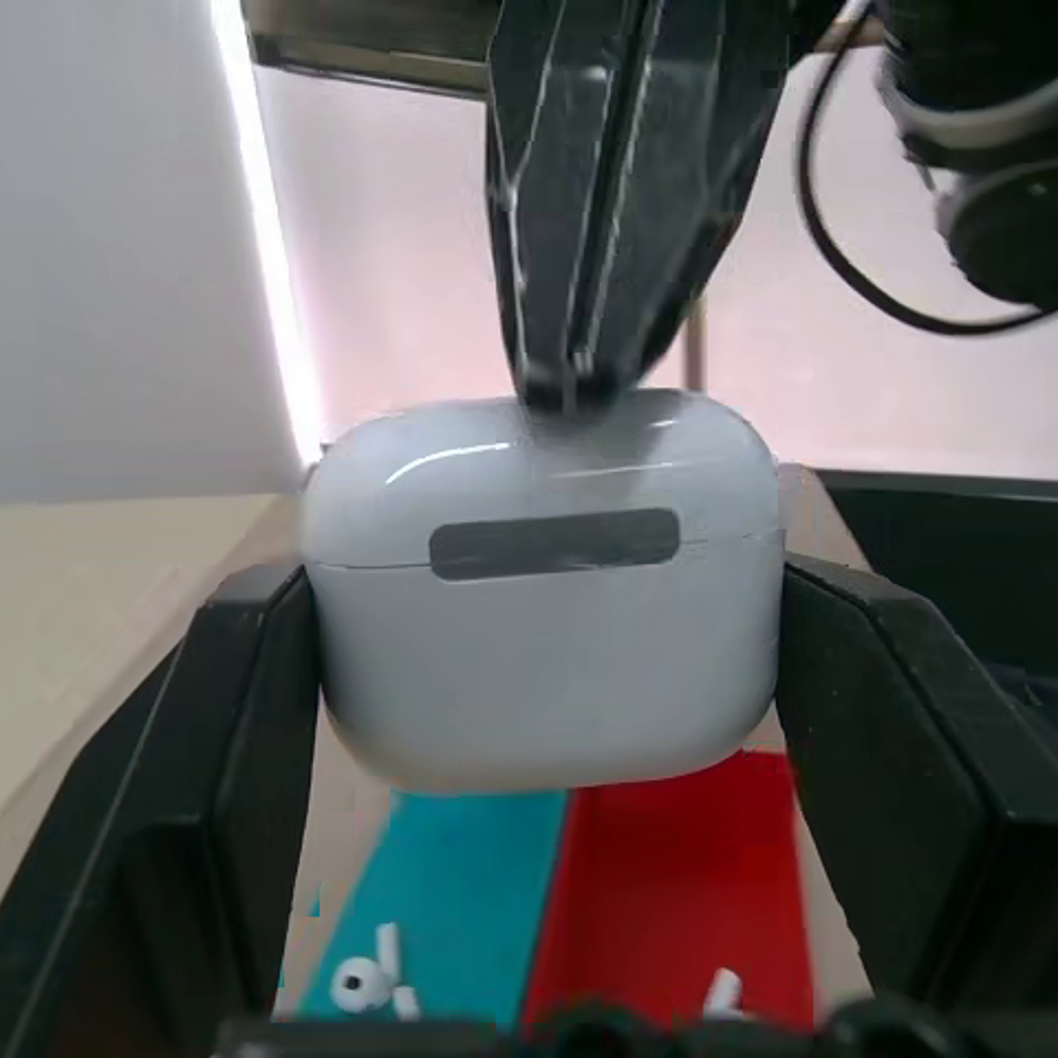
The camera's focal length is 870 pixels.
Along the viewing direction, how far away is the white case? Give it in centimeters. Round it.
around 9 cm
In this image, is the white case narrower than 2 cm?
no
